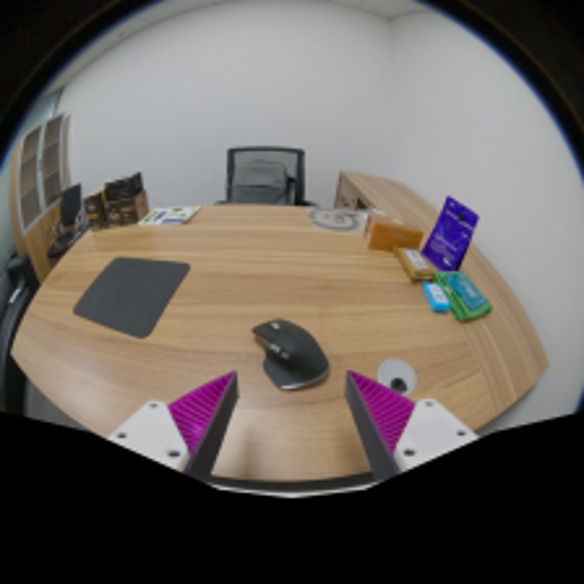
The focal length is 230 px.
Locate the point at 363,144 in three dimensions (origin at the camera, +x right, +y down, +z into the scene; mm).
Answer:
(570, -1171, 1486)

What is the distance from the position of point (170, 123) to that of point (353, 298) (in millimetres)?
1938

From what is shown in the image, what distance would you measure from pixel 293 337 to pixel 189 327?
175mm

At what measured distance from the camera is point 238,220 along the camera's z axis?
2.101 feet

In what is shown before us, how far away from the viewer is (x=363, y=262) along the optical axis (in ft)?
1.73

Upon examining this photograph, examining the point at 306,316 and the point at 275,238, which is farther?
the point at 275,238

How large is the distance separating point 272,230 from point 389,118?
164.8 centimetres

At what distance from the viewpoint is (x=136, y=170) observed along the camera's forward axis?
1464 millimetres

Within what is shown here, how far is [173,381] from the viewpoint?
10.58 inches

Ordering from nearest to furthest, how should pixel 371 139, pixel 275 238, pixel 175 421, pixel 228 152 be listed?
pixel 175 421 → pixel 275 238 → pixel 228 152 → pixel 371 139

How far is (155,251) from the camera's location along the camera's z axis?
497mm

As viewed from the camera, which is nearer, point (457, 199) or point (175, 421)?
point (175, 421)

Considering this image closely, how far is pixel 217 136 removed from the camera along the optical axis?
4.613 feet

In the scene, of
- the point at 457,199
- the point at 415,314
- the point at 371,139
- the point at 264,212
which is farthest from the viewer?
the point at 371,139

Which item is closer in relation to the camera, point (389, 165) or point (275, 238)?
point (275, 238)

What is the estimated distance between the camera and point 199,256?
1.603 feet

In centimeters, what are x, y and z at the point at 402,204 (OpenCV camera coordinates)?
(52.9, -41.4, 94.7)

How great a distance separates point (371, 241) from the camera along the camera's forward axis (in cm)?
56.0

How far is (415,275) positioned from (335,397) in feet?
1.13

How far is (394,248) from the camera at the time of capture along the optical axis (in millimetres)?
557

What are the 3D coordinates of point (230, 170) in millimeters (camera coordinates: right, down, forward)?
(-328, -641, 1066)

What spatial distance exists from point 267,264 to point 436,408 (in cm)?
43.4

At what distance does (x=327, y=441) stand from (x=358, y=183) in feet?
4.01
